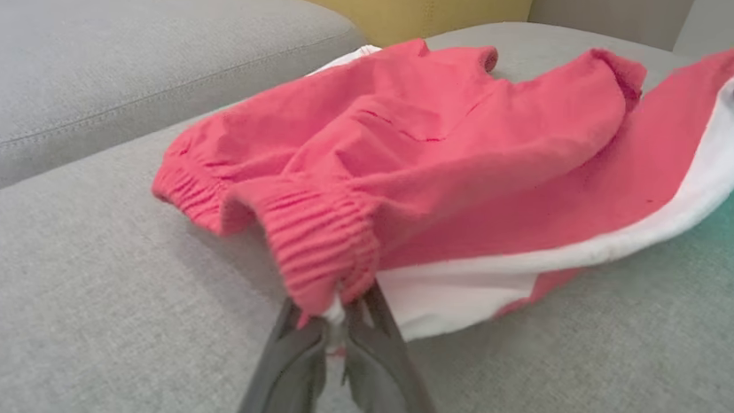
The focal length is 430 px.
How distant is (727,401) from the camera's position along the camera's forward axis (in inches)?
5.83

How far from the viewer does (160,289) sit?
0.17m

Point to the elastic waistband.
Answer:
(320, 240)

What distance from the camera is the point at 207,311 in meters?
0.16

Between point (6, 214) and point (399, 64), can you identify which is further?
point (399, 64)

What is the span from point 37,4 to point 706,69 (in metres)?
0.77

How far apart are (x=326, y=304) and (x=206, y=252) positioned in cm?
11.5

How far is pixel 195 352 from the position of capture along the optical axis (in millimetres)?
145

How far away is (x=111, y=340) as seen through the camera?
14.7 cm

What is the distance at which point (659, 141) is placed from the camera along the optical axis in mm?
230

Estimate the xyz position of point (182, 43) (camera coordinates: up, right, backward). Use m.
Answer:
(0.191, -0.217, -0.505)

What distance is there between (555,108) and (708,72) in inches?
2.94

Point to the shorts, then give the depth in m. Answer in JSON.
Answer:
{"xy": [439, 140], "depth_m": 0.245}

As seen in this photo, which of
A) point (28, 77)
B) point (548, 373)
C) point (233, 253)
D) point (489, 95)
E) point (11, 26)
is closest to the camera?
point (548, 373)

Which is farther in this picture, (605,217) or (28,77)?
(28,77)

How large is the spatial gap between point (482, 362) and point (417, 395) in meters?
0.09

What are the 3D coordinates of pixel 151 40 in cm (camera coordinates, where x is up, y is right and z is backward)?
(19.4, -25.2, -49.8)

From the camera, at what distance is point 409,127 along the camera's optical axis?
9.72 inches

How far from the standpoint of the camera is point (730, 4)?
2.784 ft
